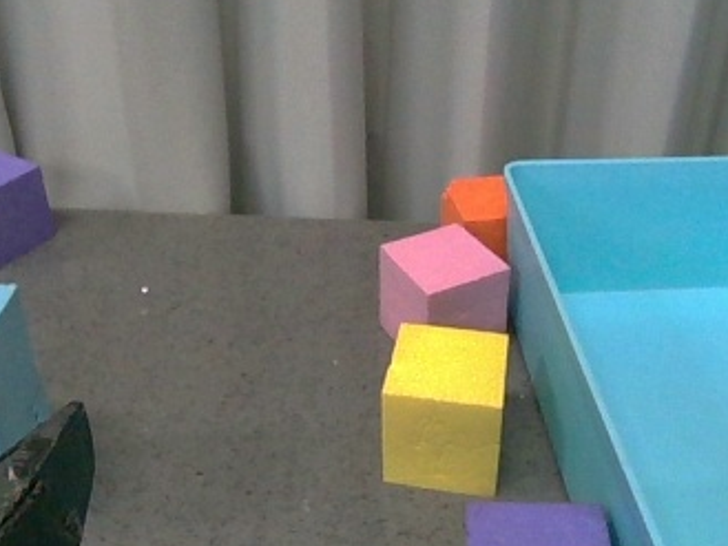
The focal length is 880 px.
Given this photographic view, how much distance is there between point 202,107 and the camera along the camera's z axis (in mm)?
667

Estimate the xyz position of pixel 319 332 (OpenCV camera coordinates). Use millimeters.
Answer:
(-29, 39, 582)

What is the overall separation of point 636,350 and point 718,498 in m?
0.123

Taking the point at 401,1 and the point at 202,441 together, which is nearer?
the point at 202,441

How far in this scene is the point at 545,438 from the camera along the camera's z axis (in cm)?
49.6

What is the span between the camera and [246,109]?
691mm

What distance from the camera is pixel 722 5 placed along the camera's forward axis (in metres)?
0.639

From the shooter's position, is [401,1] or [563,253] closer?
[563,253]

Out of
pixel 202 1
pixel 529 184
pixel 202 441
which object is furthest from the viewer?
pixel 202 1

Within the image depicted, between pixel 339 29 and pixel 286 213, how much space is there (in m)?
0.168

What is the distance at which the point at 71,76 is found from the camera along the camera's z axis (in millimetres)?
678

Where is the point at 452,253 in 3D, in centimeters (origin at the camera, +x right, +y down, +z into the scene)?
(5.5, -1.3, 54.6)

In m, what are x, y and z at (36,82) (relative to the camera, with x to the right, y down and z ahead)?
(-0.261, -0.152, 0.693)

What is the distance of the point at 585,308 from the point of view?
60.3cm

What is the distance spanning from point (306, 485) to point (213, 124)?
322 millimetres

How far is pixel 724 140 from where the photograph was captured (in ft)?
2.339

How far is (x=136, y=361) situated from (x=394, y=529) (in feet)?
0.683

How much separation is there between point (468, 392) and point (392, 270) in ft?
0.414

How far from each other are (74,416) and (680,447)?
45.1cm

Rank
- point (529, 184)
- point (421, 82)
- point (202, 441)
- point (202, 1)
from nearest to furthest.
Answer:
point (202, 441), point (529, 184), point (202, 1), point (421, 82)

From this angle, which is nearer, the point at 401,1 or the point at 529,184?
the point at 529,184

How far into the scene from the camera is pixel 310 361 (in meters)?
0.558

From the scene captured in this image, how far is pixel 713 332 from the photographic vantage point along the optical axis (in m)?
0.577
